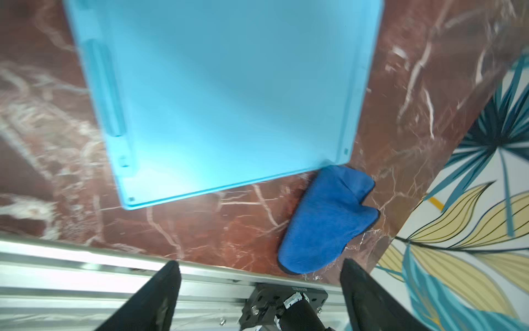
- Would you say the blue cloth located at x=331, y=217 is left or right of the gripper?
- Right.
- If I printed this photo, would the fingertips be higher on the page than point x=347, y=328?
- Yep.
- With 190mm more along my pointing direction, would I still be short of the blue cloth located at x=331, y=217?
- Nope.
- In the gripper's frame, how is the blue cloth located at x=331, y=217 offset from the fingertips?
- Right 105mm, down 104mm and forward 152mm.
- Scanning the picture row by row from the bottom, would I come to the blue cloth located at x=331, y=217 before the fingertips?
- Nope.
